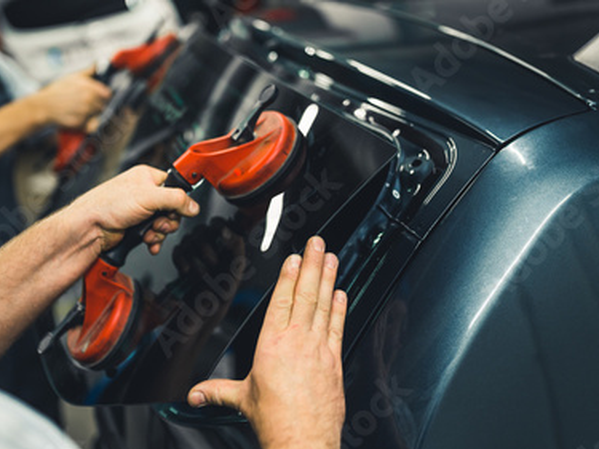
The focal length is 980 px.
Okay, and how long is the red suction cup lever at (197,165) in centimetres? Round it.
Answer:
36 centimeters.
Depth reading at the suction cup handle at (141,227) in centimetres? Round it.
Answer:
111 centimeters.
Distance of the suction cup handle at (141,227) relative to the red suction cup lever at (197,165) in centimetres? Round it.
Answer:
12 centimeters.
